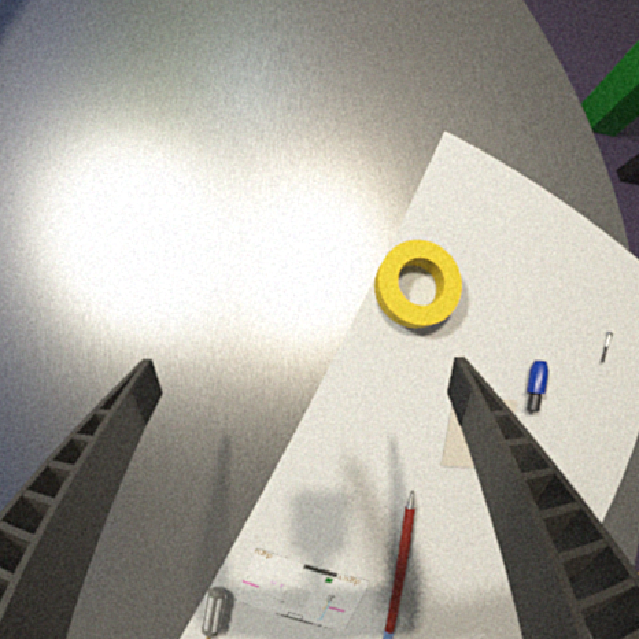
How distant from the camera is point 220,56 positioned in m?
0.28

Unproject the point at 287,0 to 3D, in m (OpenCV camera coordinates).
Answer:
(-0.037, -0.342, 0.294)

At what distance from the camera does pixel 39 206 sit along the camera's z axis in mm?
257

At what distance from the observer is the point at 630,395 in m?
0.24

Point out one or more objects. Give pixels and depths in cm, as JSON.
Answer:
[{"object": "plug", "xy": [536, 384], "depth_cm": 23.0}, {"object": "pen", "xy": [399, 569], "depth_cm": 21.7}, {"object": "card", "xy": [300, 591], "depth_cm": 22.0}, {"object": "screwdriver", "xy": [213, 616], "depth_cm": 20.3}, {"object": "bolt", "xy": [606, 346], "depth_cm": 24.4}]

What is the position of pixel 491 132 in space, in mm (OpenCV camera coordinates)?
(152, -164, 273)

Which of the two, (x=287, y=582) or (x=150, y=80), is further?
(x=150, y=80)

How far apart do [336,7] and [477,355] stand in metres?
0.37

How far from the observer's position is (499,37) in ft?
0.96

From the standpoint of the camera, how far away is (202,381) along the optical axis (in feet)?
0.79

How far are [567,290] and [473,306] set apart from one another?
0.09 metres

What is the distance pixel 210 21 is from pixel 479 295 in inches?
14.83

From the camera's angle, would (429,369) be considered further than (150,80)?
No

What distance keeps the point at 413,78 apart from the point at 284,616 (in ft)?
1.51

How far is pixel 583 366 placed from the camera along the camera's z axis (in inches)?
9.69

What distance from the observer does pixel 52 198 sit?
0.26 metres

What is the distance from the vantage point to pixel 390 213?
26.0 cm

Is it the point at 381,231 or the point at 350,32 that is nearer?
the point at 381,231
